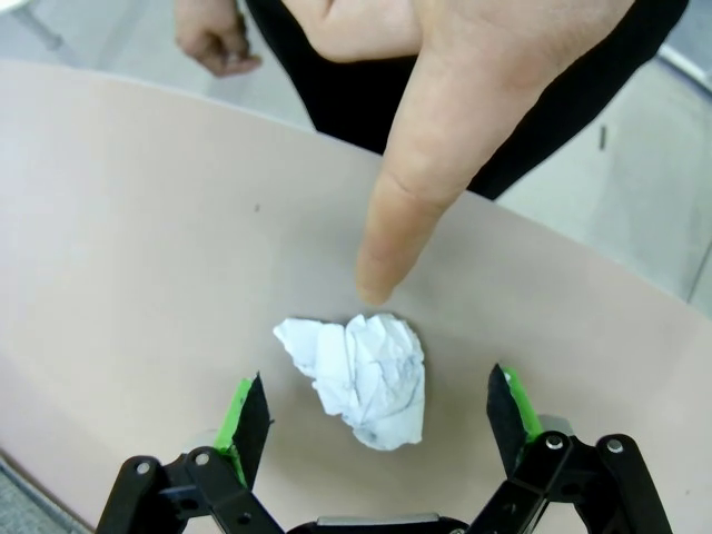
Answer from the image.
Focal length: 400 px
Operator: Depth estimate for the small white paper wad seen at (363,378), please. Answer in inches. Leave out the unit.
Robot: 6.0
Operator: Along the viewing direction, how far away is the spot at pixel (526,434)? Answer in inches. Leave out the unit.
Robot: 3.9
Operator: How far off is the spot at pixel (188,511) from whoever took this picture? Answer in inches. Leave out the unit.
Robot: 3.5
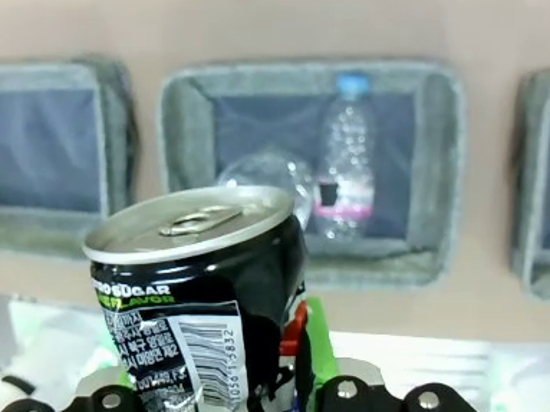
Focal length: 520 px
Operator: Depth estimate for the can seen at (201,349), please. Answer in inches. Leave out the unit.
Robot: 4.2
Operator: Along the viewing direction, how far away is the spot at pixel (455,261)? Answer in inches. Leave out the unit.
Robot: 22.8
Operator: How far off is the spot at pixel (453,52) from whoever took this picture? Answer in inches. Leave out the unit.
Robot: 20.1
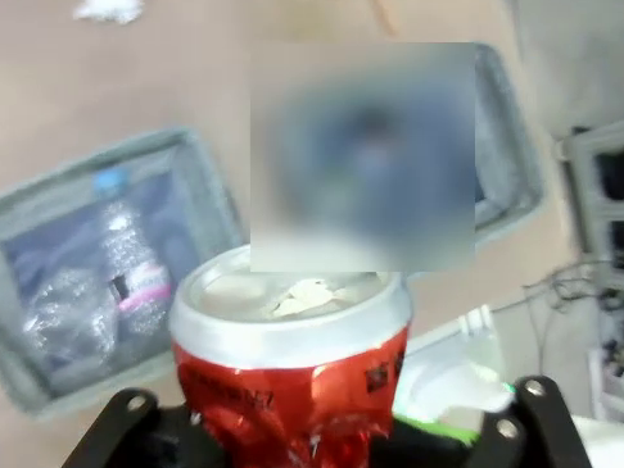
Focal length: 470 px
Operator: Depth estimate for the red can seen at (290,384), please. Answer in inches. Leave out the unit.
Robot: 3.6
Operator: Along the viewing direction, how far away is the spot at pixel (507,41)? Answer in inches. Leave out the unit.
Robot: 23.7
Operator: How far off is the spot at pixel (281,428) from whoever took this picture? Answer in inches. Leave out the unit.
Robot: 3.7
